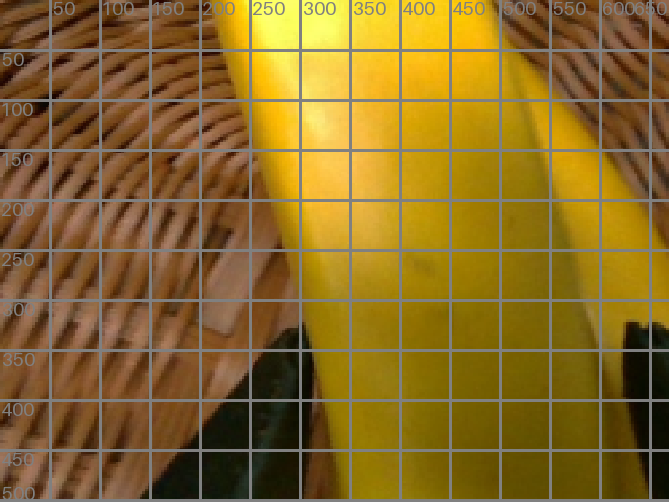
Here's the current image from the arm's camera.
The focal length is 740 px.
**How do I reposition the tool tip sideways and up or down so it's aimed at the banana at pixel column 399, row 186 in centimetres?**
left 0.6 cm, up 2.7 cm

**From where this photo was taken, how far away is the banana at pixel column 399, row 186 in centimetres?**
8.3 cm

